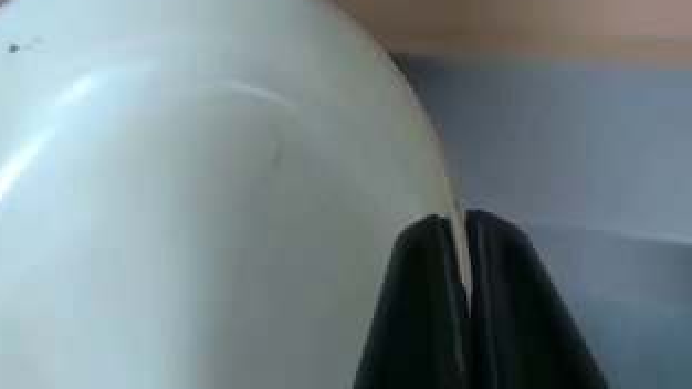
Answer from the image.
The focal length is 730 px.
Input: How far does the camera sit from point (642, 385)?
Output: 809 mm
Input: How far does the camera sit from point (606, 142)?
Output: 556 mm
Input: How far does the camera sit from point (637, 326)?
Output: 794 mm
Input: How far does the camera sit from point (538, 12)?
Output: 212 mm
